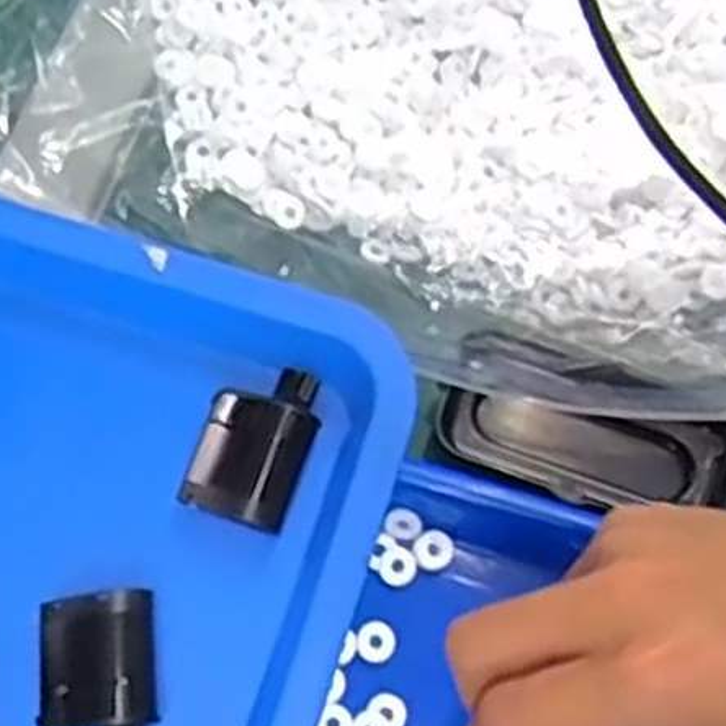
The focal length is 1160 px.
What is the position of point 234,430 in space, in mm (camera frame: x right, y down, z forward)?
(-44, 23, 398)

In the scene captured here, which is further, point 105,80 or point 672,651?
point 105,80

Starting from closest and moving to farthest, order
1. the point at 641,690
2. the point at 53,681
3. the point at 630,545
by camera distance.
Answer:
the point at 641,690 < the point at 630,545 < the point at 53,681

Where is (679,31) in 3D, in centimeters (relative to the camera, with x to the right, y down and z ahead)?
(13.4, -14.0, 48.0)

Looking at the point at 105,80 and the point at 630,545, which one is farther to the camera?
the point at 105,80

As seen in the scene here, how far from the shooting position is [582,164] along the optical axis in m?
0.458

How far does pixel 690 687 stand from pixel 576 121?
24.6 cm

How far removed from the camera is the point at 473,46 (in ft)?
1.584

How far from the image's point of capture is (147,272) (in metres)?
0.407

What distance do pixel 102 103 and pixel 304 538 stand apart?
203 millimetres

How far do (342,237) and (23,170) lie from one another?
0.135m

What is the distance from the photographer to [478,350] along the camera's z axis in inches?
17.00

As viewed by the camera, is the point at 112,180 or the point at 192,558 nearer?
the point at 192,558

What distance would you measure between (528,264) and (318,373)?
10.2 cm

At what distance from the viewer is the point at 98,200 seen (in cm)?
46.5

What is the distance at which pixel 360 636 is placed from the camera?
42.4 cm

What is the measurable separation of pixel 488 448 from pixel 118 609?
149mm

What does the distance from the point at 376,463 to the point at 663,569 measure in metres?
0.125

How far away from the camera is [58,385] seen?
42.8 cm

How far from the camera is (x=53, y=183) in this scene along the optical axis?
47.1 centimetres

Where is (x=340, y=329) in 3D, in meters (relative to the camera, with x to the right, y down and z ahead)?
(-0.008, -0.012, 0.398)

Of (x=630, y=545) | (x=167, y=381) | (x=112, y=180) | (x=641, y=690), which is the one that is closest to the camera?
(x=641, y=690)

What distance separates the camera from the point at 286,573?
0.417 m
